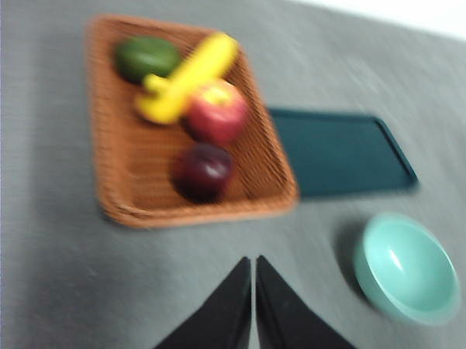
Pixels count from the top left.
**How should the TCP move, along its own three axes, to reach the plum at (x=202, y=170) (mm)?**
left: 52 mm, then down: 40 mm, then forward: 227 mm

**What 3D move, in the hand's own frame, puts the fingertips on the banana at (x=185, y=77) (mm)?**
left: 83 mm, then up: 41 mm, then forward: 337 mm

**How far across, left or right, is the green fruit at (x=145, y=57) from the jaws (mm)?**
left: 131 mm

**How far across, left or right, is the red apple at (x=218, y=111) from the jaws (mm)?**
left: 41 mm

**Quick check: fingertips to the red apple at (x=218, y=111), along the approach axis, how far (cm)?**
28.7 cm

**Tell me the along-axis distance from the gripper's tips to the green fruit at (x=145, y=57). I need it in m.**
0.346 m

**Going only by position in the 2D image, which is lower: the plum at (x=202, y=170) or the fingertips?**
the fingertips

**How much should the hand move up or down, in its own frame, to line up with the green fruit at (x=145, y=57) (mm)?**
up: 63 mm

